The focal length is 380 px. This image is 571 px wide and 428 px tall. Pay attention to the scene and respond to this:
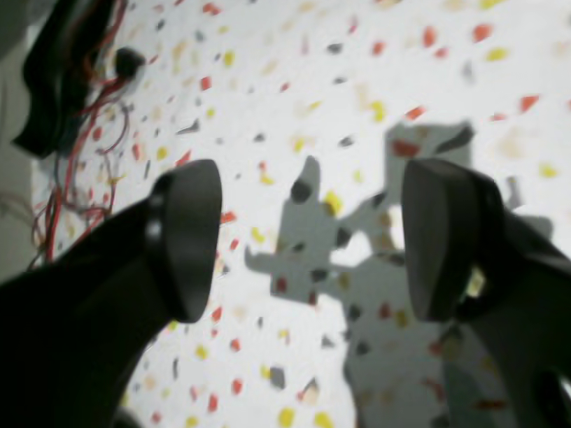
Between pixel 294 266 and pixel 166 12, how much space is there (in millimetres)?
242

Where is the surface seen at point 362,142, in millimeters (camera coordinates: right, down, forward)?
(41, -38, 200)

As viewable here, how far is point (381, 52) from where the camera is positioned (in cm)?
19.8

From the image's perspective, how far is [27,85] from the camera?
1.212 ft

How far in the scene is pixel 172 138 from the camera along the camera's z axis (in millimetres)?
303

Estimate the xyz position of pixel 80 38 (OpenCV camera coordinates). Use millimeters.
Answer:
(-181, -157, 357)

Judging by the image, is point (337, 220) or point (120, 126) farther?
point (120, 126)

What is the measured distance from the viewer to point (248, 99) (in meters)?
0.258

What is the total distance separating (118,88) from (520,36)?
31.6 cm

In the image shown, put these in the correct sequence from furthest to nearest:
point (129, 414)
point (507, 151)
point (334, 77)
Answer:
point (129, 414)
point (334, 77)
point (507, 151)

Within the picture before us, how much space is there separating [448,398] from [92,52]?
393mm

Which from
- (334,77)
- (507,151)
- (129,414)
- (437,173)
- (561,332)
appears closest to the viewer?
(561,332)

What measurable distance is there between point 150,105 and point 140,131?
0.076ft

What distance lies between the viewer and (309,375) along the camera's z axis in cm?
20.9

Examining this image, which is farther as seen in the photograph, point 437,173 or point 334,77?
point 334,77

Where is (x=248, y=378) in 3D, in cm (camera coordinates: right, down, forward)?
(-2.2, 10.2, 23.7)

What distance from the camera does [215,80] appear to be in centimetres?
28.0

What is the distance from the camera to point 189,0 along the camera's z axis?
12.05 inches

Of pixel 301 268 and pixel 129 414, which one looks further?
pixel 129 414

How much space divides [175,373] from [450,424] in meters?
0.194

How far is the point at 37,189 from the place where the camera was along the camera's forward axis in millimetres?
429

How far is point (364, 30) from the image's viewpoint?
206mm

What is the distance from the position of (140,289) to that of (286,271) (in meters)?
0.153
